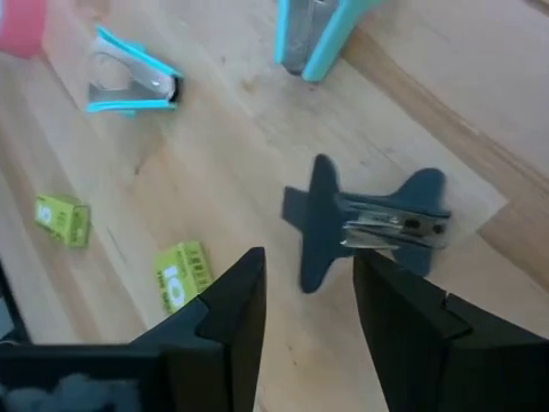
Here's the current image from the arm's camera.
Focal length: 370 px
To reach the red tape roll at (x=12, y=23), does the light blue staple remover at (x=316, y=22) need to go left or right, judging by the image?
left
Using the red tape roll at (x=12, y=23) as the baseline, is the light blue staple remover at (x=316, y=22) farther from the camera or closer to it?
closer
